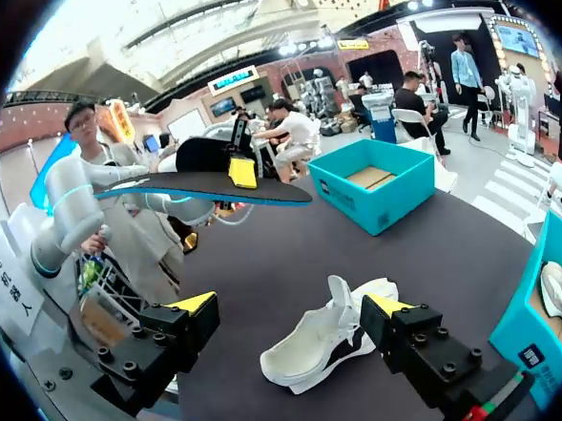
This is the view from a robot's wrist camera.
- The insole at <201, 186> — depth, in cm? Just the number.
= 16.6
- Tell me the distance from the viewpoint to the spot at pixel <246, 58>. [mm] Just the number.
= 5189
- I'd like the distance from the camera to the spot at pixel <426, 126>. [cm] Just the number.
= 160.9
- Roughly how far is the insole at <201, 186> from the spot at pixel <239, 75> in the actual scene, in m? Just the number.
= 7.000
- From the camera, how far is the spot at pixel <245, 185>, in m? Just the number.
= 0.190
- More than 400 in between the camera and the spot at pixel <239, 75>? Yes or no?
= no
